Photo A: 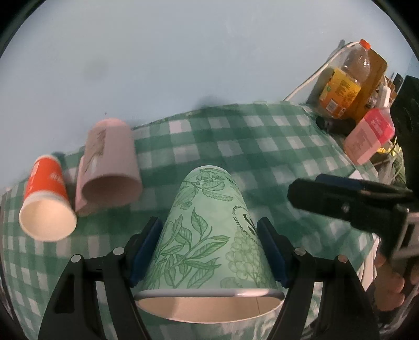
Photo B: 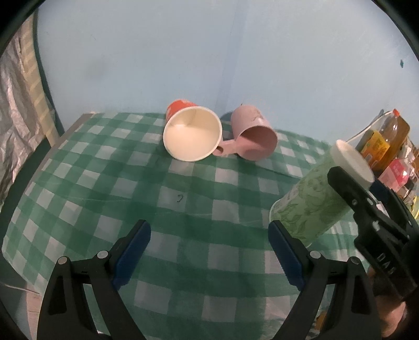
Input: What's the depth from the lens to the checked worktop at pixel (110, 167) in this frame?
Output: Approximately 21.7 centimeters.
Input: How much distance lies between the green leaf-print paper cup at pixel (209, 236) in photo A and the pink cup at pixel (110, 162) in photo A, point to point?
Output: That's roughly 12.2 centimeters.
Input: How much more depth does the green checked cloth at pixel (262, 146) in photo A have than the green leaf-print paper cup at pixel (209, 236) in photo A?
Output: The green checked cloth at pixel (262, 146) in photo A is 17.7 centimeters farther back.
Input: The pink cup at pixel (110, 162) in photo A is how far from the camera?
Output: Its depth is about 13.7 centimeters.
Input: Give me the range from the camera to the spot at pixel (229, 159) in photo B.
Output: 27.3 centimeters from the camera.
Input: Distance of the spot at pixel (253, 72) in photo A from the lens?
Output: Depth: 23.6 centimeters.
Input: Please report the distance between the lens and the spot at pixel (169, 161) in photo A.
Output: About 22.5 centimeters from the camera.
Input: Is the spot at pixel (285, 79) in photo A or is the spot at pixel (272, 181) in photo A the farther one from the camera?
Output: It would be the spot at pixel (285, 79) in photo A.
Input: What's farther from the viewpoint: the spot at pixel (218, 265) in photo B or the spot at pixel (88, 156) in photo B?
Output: Probably the spot at pixel (88, 156) in photo B.
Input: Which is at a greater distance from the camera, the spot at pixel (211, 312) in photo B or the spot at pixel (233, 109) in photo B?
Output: The spot at pixel (233, 109) in photo B.
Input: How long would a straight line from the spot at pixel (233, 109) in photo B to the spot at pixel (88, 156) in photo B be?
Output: I'd say 31.7 centimeters.
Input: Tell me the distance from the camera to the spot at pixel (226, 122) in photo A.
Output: It's about 27.5 centimeters away.
